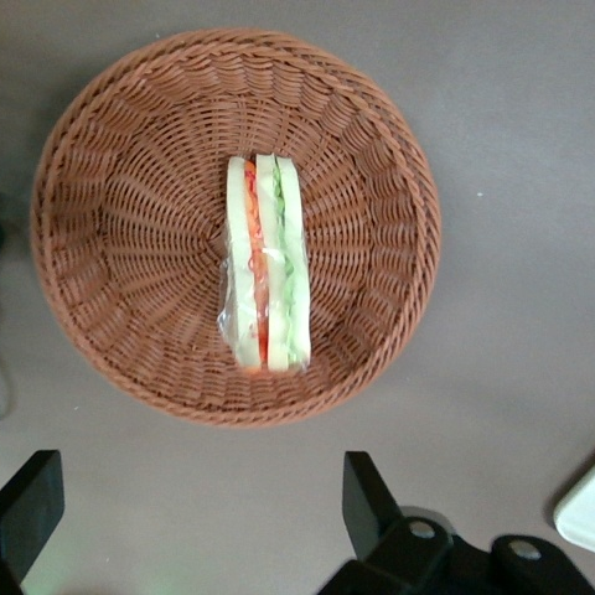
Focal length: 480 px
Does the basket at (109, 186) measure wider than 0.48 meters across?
No.

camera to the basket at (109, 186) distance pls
0.376 meters.

